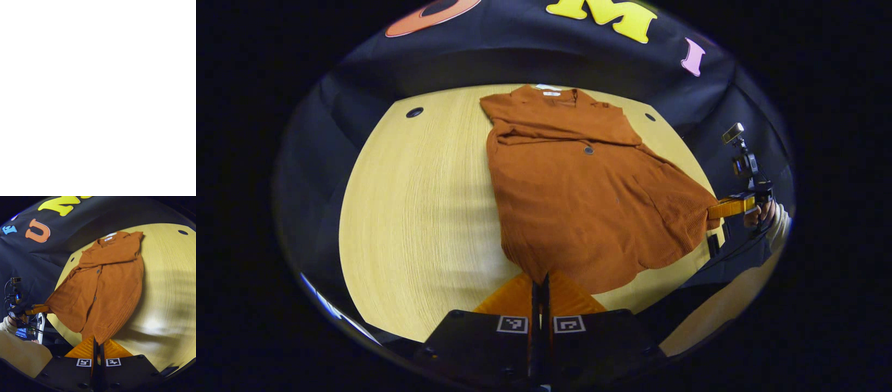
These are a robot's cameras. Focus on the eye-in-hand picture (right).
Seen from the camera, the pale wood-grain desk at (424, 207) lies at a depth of 22.9cm.
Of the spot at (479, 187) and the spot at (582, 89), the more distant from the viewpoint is the spot at (582, 89).
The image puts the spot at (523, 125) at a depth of 32.4cm.
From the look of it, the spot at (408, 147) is 27.5cm from the camera.
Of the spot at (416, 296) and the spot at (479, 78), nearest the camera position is the spot at (416, 296).
